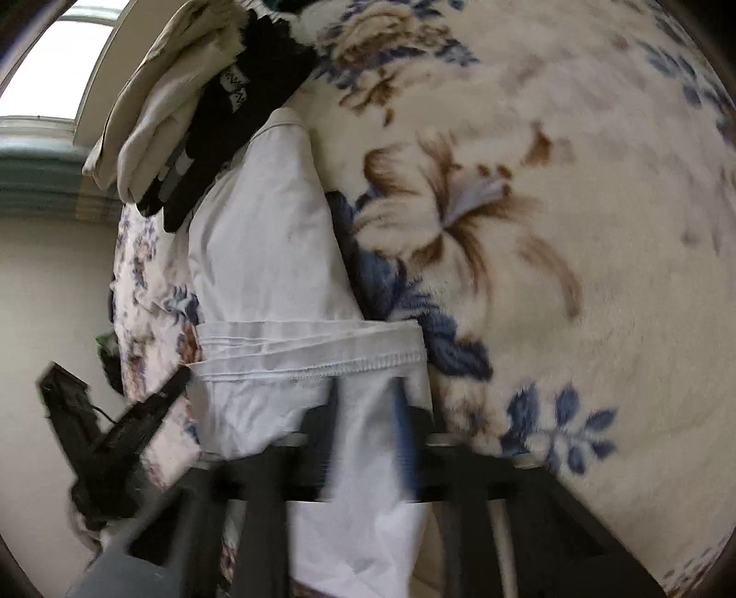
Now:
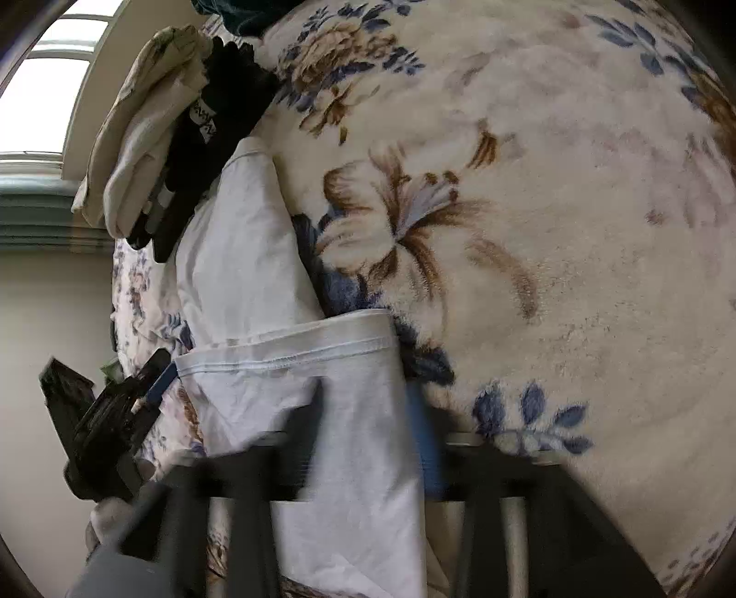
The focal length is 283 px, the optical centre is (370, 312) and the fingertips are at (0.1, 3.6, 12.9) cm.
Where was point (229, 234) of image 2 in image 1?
[255, 204]
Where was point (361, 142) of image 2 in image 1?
[408, 125]
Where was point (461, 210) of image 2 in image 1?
[513, 205]
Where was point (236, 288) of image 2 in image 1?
[257, 261]
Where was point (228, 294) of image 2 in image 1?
[248, 266]
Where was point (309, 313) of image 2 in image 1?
[342, 291]
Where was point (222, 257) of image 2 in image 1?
[244, 228]
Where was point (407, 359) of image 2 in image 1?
[443, 352]
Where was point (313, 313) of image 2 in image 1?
[345, 293]
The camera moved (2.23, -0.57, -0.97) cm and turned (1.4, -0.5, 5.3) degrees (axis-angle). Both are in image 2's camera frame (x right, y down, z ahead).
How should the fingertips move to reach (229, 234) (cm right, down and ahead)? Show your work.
Same point in image 1: (255, 204)
Lens distortion: too large to triangulate
Depth by eye ≈ 20.8 cm
Right of the camera ≈ -11.7 cm
Down from the camera ≈ -6.5 cm
From the fingertips = (right, down, depth) − fingertips = (-11.7, -6.5, 20.8) − (0.1, 3.6, 12.9) = (-11.8, -10.1, 7.9) cm
Between the fingers? no
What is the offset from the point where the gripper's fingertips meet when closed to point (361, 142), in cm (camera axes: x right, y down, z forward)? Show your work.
Same point in image 1: (408, 125)
Lens distortion: too large to triangulate
Depth by eye ≈ 17.1 cm
Right of the camera ≈ -0.6 cm
Down from the camera ≈ -11.9 cm
From the fingertips = (right, down, depth) − fingertips = (-0.6, -11.9, 17.1) − (0.1, 3.6, 12.9) = (-0.7, -15.5, 4.2) cm
Between the fingers? no
